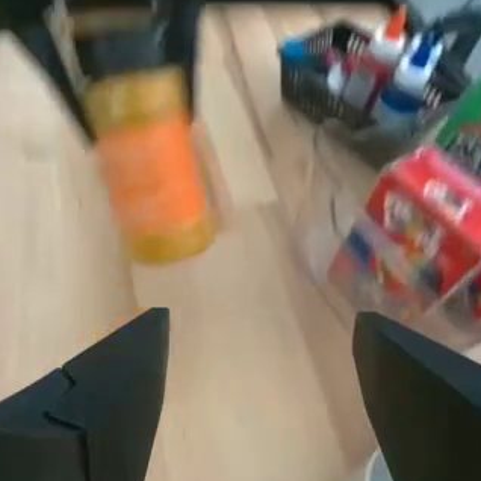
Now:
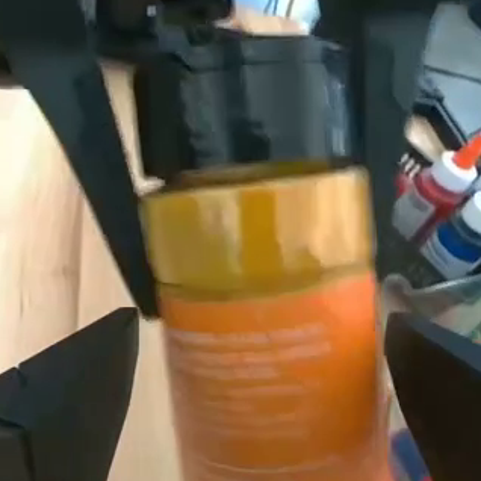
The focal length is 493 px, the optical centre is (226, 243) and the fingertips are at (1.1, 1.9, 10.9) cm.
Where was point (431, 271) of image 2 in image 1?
[381, 125]
